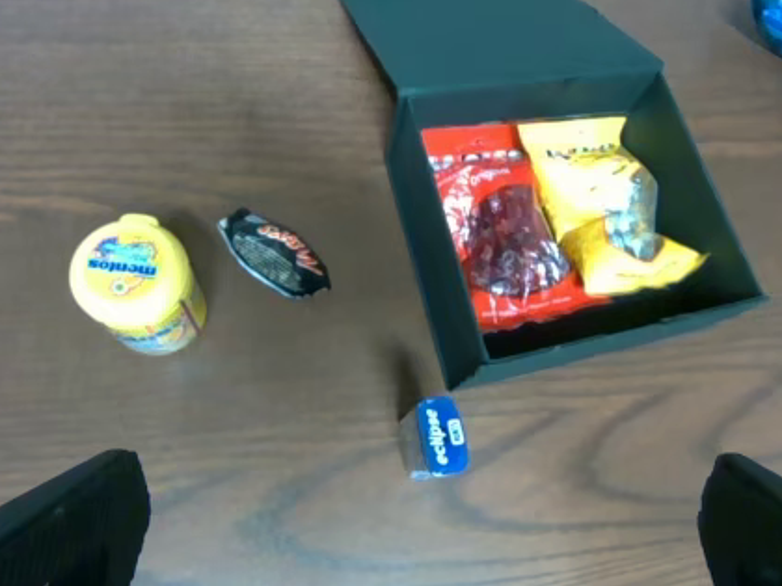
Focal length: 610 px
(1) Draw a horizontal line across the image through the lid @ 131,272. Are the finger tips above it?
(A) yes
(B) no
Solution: B
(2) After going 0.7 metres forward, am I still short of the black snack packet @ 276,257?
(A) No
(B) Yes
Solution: A
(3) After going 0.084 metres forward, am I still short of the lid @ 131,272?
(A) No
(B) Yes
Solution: B
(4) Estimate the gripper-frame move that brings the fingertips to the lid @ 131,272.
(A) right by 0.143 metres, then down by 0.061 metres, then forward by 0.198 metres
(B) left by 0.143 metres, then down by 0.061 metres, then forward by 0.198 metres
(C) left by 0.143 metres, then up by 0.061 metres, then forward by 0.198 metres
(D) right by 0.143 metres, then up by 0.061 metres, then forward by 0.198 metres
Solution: B
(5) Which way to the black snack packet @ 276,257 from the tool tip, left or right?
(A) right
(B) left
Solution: B
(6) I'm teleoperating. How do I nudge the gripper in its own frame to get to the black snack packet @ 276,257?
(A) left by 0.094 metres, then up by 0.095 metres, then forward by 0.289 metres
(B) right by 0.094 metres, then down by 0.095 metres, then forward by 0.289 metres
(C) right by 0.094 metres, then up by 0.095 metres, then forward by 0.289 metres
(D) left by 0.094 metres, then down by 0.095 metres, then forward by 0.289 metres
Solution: D
